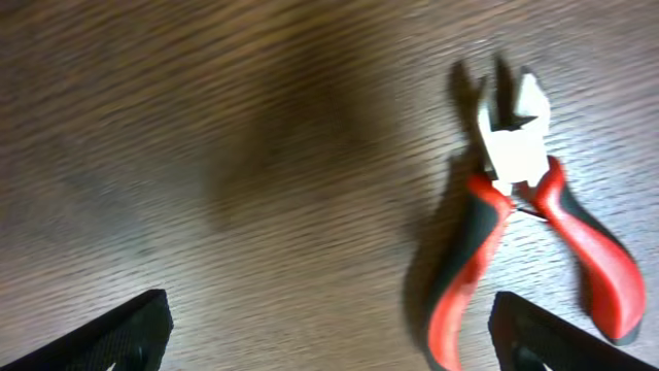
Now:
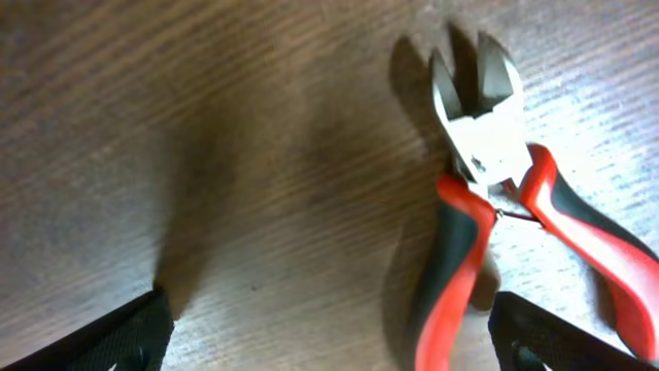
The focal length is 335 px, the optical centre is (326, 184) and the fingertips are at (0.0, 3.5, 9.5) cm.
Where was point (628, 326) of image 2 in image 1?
[601, 313]
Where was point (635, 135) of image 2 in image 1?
[625, 156]
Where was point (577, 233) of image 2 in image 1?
[575, 231]
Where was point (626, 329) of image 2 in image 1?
[599, 315]
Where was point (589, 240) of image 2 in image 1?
[583, 238]
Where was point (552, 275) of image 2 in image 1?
[546, 264]
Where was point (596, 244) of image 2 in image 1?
[588, 242]
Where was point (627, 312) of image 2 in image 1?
[602, 301]
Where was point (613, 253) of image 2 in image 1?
[600, 250]
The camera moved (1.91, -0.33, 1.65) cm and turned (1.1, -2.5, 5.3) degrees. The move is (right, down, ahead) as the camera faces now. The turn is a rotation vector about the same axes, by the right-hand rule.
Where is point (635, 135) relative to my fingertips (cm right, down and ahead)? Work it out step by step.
Match in image 1: (625, 156)
Lens distortion: small
Corrected for the turn = (625, 156) rotated by (-1.1, 2.5, -5.3) degrees = (648, 132)
Shift in x = 648 - 635 = 13 px
Pixels from centre = 648 - 326 = 322 px
Depth = (focal length * move right - pixels from centre * move ahead) / shift = (335 * 1.91 - 322 * 1.65) / 13 = (639.85 - 531.3) / 13 = 108.55 / 13 = 8.3 cm
Right of the camera = (x - centre x) * depth / focal length = (635 - 326) * 8.3 / 335 = 7.7 cm
Down from the camera = (y - centre y) * depth / focal length = (135 - 184) * 8.3 / 335 = -1.2 cm
From the fingertips = (right, down, depth) - fingertips = (7.7, -1.2, 8.3) - (0.0, 3.5, 9.5) = (7.7, -4.7, -1.2) cm
Between the fingers? no
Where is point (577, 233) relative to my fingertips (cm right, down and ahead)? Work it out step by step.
Match in image 1: (575, 231)
Lens distortion: small, but there's too little parallax to triangulate reliably
Depth ≈ 7.5 cm
Right of the camera = (x - centre x) * depth / focal length = (577 - 326) * 7.5 / 335 = 5.6 cm
Down from the camera = (y - centre y) * depth / focal length = (233 - 184) * 7.5 / 335 = 1.1 cm
From the fingertips = (right, down, depth) - fingertips = (5.6, 1.1, 7.5) - (0.0, 3.5, 9.5) = (5.6, -2.4, -2.0) cm
Between the fingers? no
